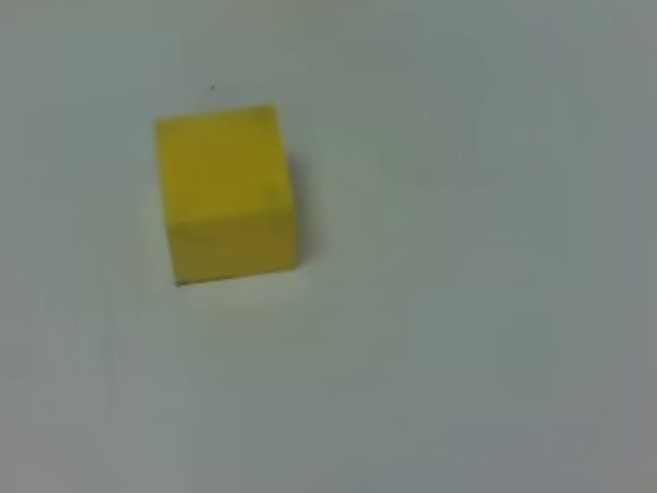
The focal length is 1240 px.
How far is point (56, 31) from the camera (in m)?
0.477
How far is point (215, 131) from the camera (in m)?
0.395
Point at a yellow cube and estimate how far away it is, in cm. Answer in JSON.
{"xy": [227, 188], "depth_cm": 38.3}
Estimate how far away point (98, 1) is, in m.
0.487
